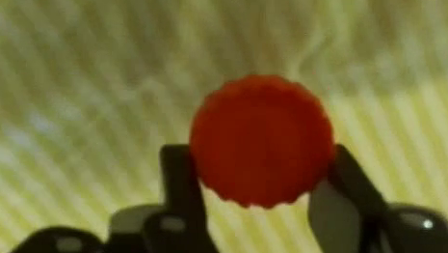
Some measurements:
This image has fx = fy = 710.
A gripper closing on the red-orange disc needs an opening of about 30 millimetres.
